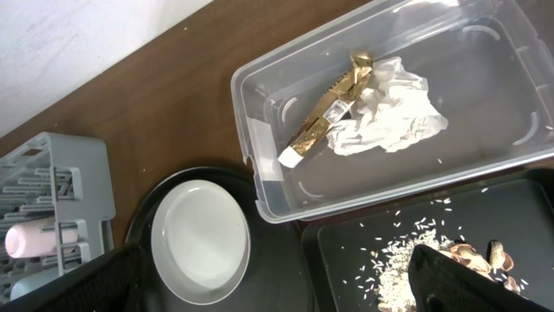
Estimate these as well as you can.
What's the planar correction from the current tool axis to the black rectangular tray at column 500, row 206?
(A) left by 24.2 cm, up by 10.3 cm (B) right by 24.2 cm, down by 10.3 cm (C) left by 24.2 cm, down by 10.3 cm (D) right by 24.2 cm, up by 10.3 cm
B
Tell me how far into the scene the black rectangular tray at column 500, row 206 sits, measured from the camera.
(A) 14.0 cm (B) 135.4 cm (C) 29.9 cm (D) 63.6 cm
C
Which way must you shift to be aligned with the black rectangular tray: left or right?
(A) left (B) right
B
